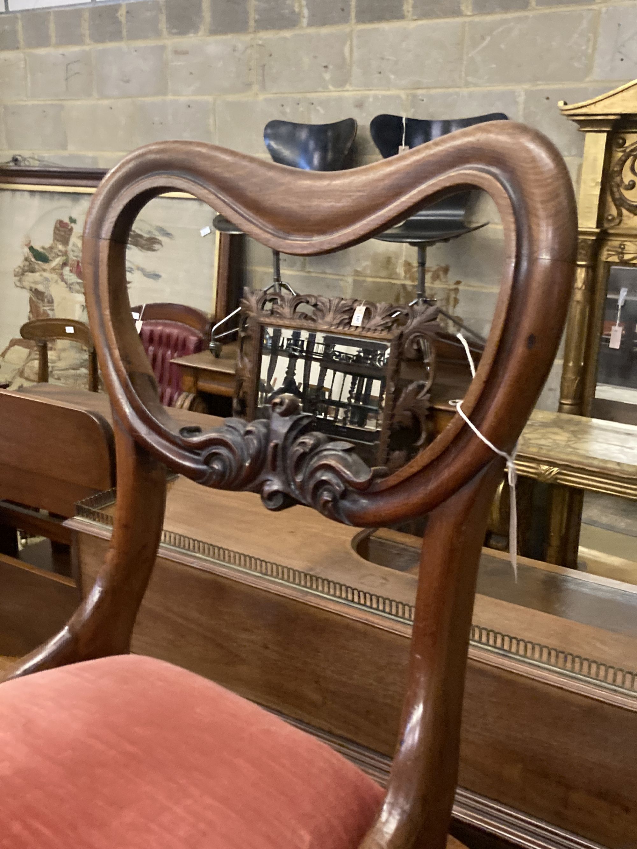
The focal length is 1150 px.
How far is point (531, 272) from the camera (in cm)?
83.1
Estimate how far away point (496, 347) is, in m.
0.85
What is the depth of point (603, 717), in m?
1.02
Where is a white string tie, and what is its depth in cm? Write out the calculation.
Pixel: (509, 465)
Edges: (458, 333), (516, 582)
Size in pixels = √((516 - 458)² + (582 - 333)²) = 256 px
True size ≈ 20.0 cm
Depth = focal length × true size / size in pixels = 1150 × 20.0 / 256 = 89.8 cm
